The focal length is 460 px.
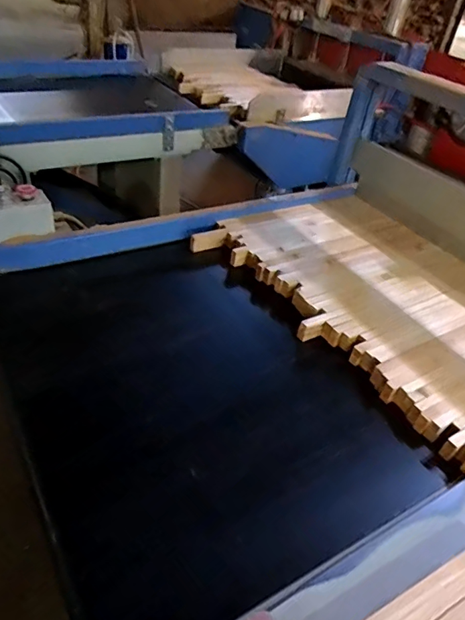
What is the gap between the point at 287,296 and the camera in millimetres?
1031

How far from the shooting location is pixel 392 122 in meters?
2.328

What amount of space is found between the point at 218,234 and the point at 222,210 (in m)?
0.085

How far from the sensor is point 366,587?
56.9 centimetres

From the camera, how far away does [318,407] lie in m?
0.800

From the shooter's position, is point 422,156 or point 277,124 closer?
point 277,124

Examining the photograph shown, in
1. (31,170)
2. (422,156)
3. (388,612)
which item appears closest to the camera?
(388,612)

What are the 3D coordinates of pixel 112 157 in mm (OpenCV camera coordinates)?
(-438, -557, 1708)

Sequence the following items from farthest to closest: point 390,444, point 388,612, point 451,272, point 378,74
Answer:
point 378,74 → point 451,272 → point 390,444 → point 388,612

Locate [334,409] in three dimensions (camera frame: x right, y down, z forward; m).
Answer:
(0.177, 0.173, 0.807)

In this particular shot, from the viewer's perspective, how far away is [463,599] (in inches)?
21.10

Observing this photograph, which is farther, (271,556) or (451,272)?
(451,272)

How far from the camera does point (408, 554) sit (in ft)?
2.002

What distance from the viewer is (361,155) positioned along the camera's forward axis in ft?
4.545

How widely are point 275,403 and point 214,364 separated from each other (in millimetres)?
126

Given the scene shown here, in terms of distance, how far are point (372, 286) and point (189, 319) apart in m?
0.433

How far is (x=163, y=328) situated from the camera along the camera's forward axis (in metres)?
0.842

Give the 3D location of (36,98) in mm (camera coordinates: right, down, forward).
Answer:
(-834, -895, 1985)

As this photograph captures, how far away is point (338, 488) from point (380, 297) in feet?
1.548

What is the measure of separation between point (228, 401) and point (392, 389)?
287mm

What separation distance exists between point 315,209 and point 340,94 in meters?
1.108

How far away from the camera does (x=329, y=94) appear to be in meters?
2.133

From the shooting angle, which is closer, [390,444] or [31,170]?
[390,444]
